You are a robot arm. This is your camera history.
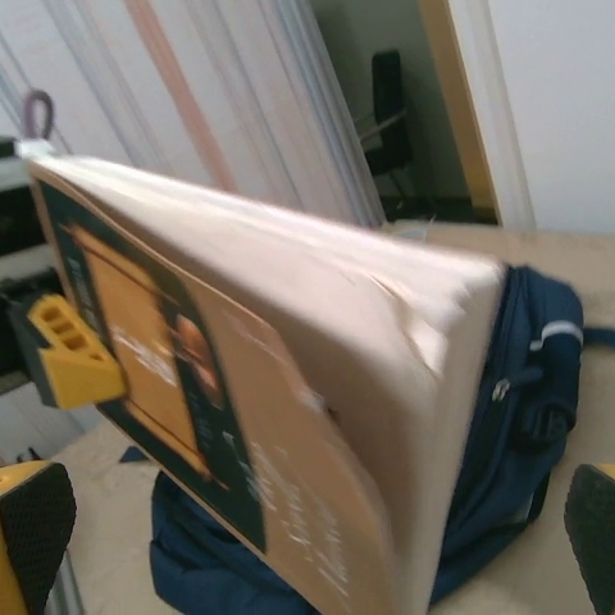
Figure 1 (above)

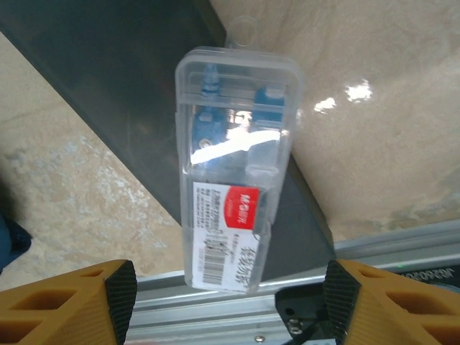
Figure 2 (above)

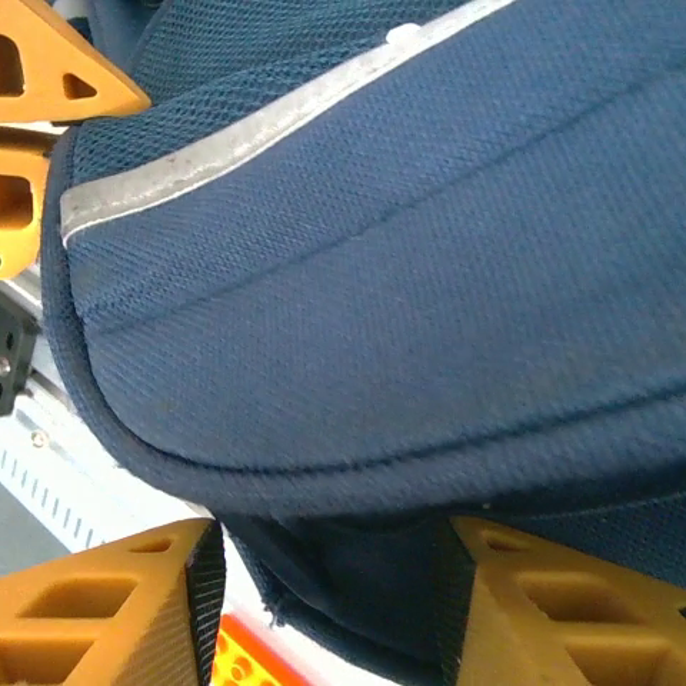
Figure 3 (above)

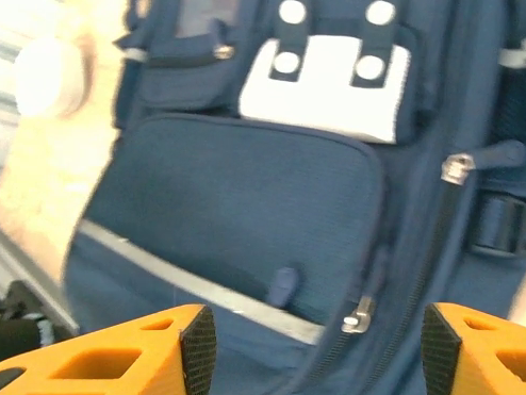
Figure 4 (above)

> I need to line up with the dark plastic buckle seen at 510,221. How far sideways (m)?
0.09 metres right
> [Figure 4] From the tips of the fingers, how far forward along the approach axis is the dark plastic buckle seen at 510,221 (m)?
approx. 0.11 metres
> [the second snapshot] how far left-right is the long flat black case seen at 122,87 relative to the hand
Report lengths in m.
0.04 metres left
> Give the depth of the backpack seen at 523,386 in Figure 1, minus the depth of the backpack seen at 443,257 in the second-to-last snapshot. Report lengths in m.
0.35 metres
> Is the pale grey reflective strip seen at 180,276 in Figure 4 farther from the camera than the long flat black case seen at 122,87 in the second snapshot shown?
yes
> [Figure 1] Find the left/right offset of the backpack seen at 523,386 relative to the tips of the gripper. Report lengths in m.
0.17 metres right
